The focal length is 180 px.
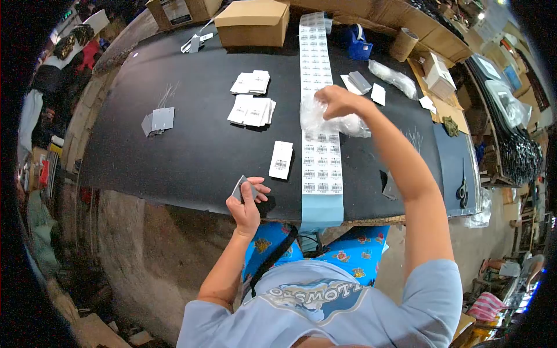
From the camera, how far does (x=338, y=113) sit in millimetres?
331

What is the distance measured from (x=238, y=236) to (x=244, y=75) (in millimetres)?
426

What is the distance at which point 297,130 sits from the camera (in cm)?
43.2

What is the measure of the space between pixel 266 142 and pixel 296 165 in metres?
0.092

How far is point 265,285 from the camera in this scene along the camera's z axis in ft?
1.116

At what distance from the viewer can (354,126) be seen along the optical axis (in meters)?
0.411

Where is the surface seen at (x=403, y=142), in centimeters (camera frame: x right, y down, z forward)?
(19.1, -4.9, 25.0)

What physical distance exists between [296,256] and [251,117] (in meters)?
0.379

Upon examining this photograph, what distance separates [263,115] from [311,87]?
17.1 centimetres

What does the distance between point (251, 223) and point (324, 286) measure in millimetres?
188

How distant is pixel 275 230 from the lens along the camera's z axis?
1.516 ft

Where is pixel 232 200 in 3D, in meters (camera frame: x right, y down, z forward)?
(-0.102, 0.052, 0.311)

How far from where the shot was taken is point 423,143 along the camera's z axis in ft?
1.421

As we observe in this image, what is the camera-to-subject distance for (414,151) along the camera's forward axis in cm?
24.4

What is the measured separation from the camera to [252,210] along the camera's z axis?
1.049 feet

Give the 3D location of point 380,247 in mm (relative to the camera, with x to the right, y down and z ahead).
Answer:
(294, 241, 477)

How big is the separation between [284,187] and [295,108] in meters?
0.210

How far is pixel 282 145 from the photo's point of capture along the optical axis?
0.404 meters
